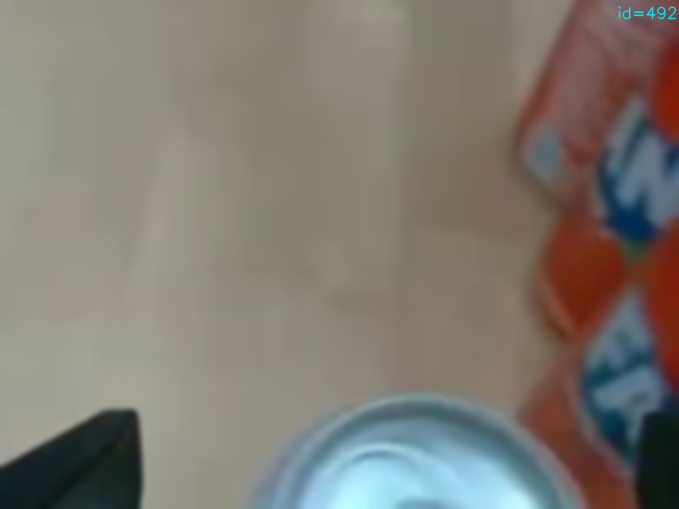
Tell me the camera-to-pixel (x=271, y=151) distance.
About 0.349 metres
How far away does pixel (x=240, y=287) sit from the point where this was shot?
About 0.313 metres
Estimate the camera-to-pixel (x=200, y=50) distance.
About 0.373 metres
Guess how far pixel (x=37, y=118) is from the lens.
About 0.340 metres
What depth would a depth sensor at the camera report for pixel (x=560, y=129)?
About 0.328 metres
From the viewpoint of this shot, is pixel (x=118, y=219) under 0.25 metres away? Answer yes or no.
No
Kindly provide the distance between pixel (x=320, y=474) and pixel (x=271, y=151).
About 0.212 metres
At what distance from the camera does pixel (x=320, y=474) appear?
About 0.154 metres
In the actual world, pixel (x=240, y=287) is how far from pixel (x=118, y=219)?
About 0.053 metres
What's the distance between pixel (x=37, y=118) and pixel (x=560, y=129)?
About 0.198 metres
